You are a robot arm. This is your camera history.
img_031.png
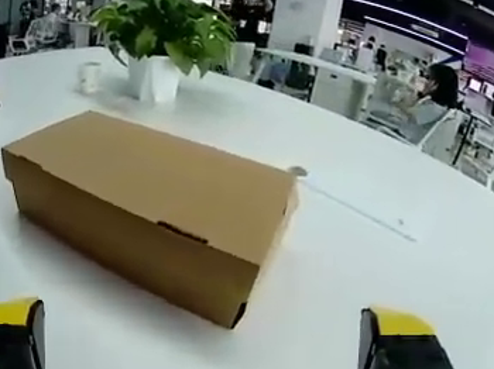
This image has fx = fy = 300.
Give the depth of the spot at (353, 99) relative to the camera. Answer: Approx. 3.217 meters
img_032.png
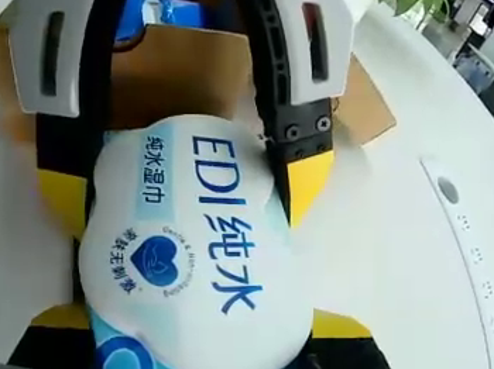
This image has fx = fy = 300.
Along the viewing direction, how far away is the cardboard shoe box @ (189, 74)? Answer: Approx. 0.158 meters
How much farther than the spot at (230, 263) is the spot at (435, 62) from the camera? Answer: Approx. 0.572 meters
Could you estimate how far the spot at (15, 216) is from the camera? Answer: Approx. 0.134 meters
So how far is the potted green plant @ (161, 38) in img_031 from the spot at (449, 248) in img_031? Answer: Approx. 0.757 meters
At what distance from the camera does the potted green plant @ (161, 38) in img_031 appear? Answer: Approx. 0.636 meters
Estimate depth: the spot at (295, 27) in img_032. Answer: Approx. 0.079 meters
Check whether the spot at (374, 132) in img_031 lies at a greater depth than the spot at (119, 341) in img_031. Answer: Yes
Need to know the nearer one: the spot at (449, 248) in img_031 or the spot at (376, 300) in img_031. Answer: The spot at (376, 300) in img_031
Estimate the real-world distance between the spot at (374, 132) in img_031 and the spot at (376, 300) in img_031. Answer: Approx. 0.751 meters
